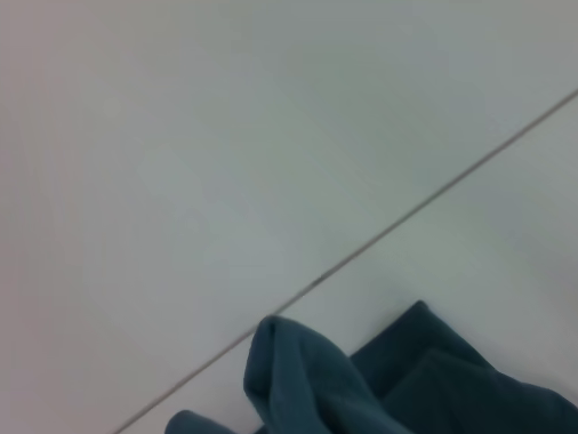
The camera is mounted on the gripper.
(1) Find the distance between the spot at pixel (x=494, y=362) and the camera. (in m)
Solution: 0.403 m.
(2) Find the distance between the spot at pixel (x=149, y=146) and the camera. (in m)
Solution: 0.545 m.
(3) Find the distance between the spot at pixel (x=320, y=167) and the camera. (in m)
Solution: 0.512 m.
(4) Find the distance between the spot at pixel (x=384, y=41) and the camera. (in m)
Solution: 0.592 m.
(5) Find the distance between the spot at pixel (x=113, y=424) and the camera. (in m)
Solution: 0.407 m.
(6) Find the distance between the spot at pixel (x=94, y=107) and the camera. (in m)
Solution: 0.580 m.
